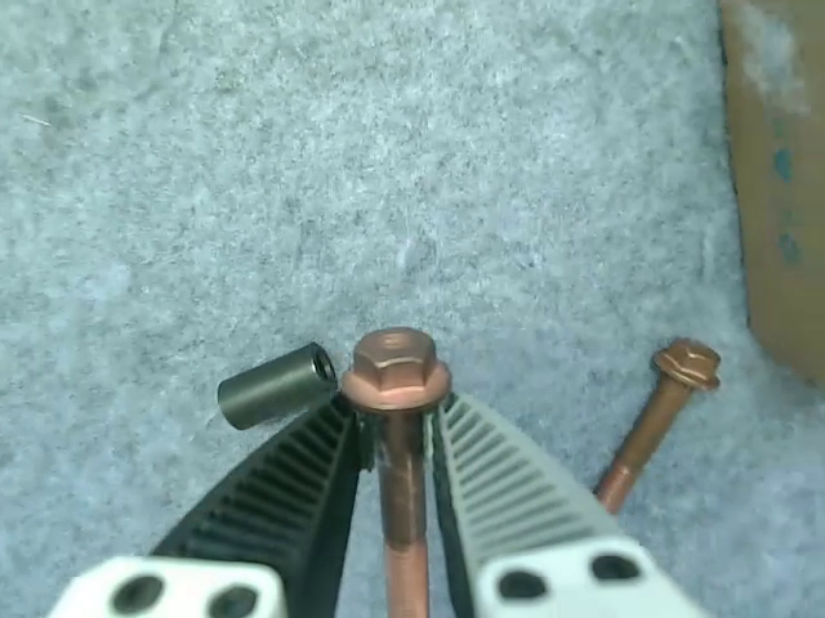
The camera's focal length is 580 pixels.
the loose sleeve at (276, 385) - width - 1.8 centimeters
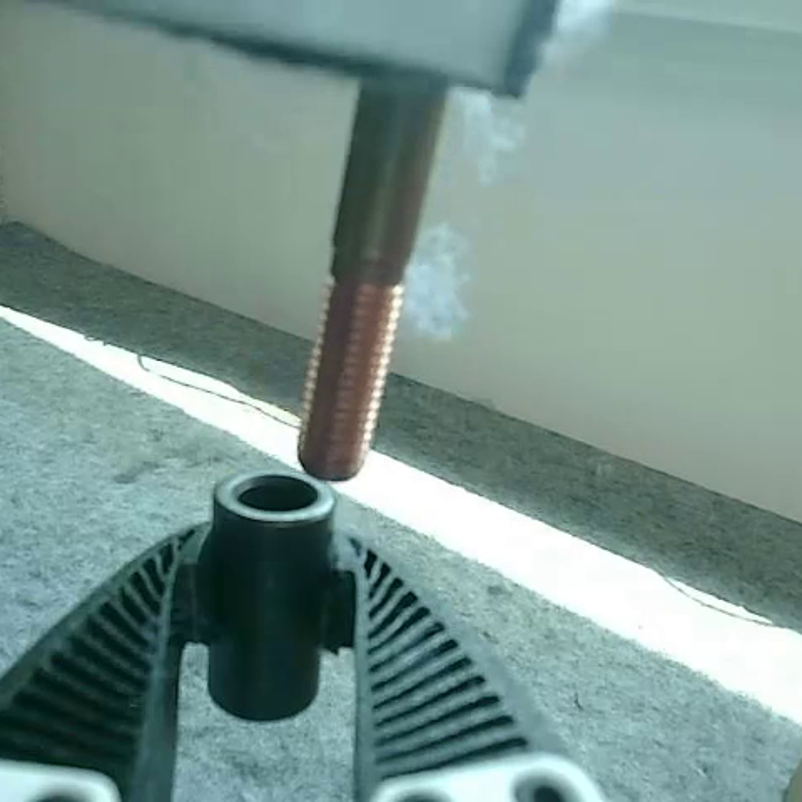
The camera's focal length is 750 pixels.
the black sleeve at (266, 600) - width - 2.1 centimeters
